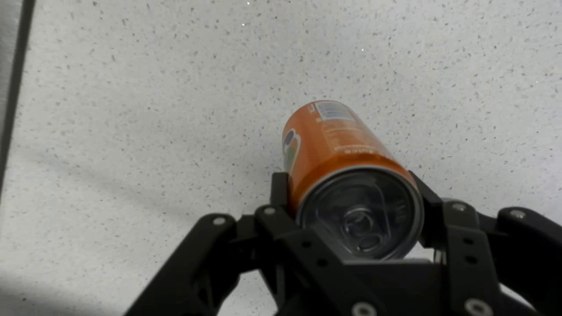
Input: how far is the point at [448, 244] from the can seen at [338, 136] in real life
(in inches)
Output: 2.8 inches
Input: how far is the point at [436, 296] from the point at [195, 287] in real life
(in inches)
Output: 2.5 inches
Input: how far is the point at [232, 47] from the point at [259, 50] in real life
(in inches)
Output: 0.8 inches
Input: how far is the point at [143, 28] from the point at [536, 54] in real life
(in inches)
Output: 11.7 inches
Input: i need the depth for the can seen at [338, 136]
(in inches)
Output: 5.9 inches
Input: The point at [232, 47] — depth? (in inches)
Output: 9.5 inches
